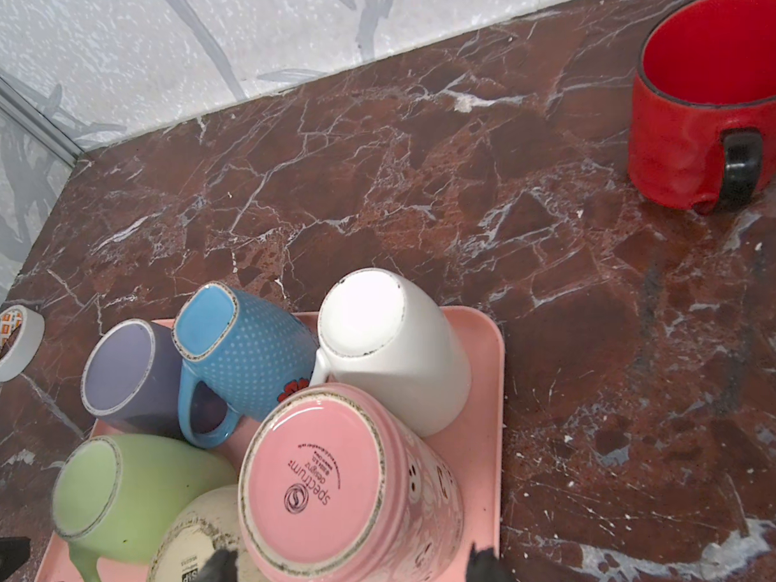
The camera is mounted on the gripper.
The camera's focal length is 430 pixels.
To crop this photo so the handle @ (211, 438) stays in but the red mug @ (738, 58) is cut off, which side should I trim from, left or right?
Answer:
right
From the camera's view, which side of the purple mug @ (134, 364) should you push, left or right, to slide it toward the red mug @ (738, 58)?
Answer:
left
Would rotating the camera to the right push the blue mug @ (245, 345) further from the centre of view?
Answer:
yes
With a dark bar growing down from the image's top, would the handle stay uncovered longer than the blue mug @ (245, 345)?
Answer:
yes
